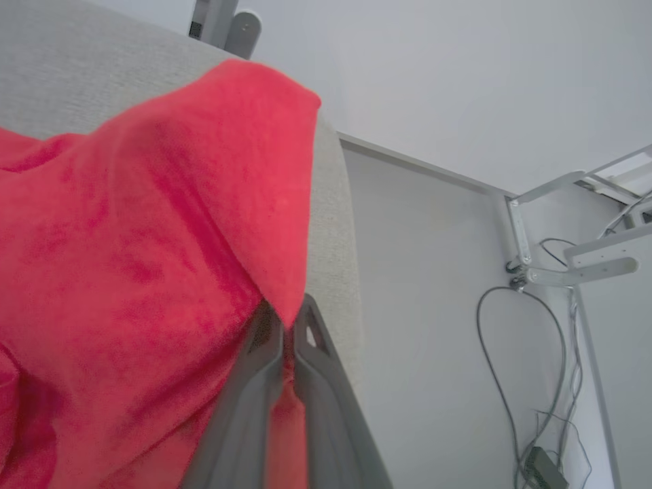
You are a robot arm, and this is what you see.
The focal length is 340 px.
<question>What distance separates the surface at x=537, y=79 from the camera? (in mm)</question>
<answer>715 mm</answer>
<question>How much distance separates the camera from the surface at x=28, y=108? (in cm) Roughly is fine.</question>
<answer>18 cm</answer>
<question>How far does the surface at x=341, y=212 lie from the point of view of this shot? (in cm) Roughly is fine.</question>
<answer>32 cm</answer>
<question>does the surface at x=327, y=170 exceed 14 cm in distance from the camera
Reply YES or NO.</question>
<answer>YES</answer>
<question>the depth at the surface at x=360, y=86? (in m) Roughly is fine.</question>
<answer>0.67 m</answer>
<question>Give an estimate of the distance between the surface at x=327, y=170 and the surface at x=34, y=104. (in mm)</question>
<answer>237 mm</answer>
